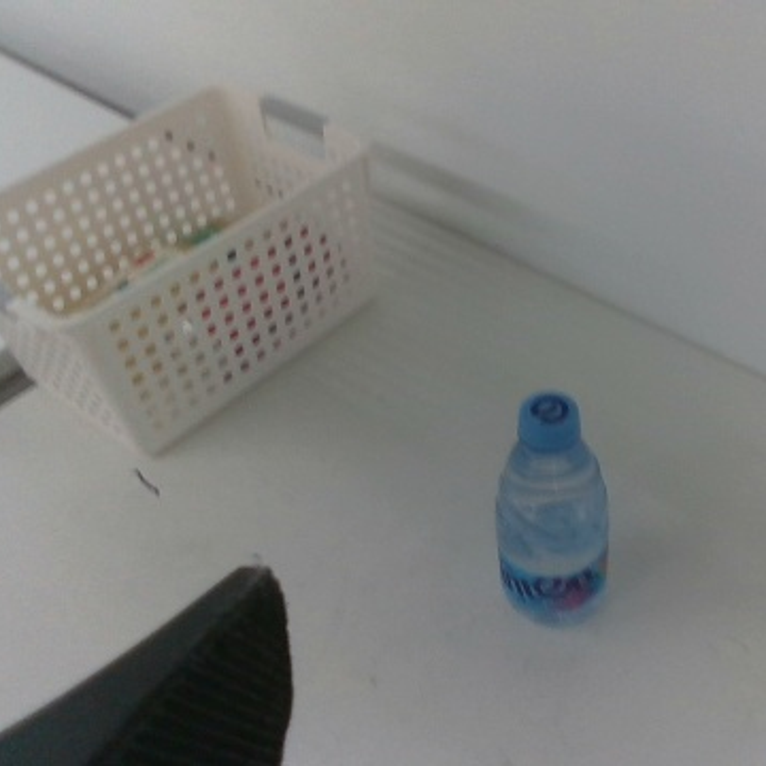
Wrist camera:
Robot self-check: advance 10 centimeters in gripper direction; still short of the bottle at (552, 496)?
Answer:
Yep.
